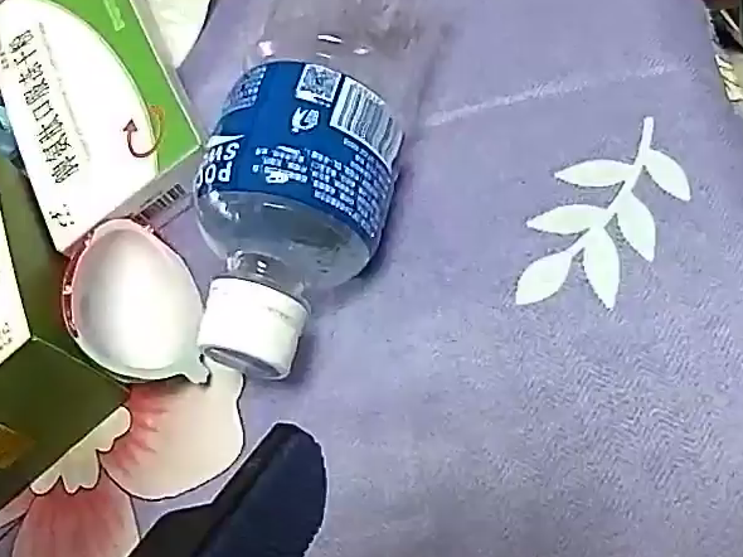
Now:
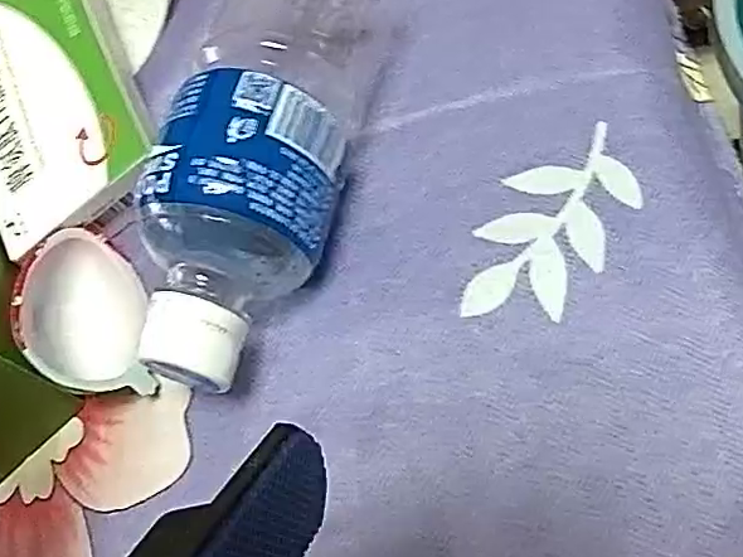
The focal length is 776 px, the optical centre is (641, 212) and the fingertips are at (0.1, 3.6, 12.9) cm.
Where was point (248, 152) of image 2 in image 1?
[311, 142]
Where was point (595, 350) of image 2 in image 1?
[649, 336]
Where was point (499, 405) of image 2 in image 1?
[557, 389]
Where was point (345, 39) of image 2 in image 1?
[400, 34]
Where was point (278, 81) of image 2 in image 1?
[339, 74]
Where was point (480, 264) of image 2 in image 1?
[534, 253]
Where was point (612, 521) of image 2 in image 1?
[672, 500]
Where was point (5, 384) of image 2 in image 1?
[54, 373]
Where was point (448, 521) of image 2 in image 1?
[511, 502]
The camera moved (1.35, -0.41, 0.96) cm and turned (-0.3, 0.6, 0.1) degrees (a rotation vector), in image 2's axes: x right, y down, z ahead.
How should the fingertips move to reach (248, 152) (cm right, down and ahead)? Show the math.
Match in image 1: (311, 142)
Lens distortion: too large to triangulate
Estimated depth: about 19.7 cm
Right of the camera: about -11.0 cm
Down from the camera: about -1.7 cm
From the fingertips = (right, down, depth) - fingertips = (-11.0, -1.7, 19.7) - (0.1, 3.6, 12.9) = (-11.1, -5.3, 6.8) cm
Would closing now pinch that exact spot? no
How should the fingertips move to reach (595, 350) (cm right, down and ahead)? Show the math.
Match in image 1: (649, 336)
Lens distortion: small
Without the rotation = (649, 336) rotated by (0.3, -0.6, -0.1) degrees = (641, 332)
Disparity in x = 641 - 595 = 46 px
Pixels from centre = 641 - 641 = 0 px
Depth = (focal length * move right - pixels from centre * move ahead) / disparity = (776 * 1.35 - 0 * 0.96) / 46 = (1047.6 - 0) / 46 = 1047.6 / 46 = 22.8 cm
Right of the camera = (x - centre x) * depth / focal length = (595 - 641) * 22.8 / 776 = -1.4 cm
Down from the camera = (y - centre y) * depth / focal length = (350 - 212) * 22.8 / 776 = 4.1 cm
From the fingertips = (right, down, depth) - fingertips = (-1.4, 4.1, 22.8) - (0.1, 3.6, 12.9) = (-1.5, 0.5, 9.9) cm
Would closing now pinch that exact spot? no
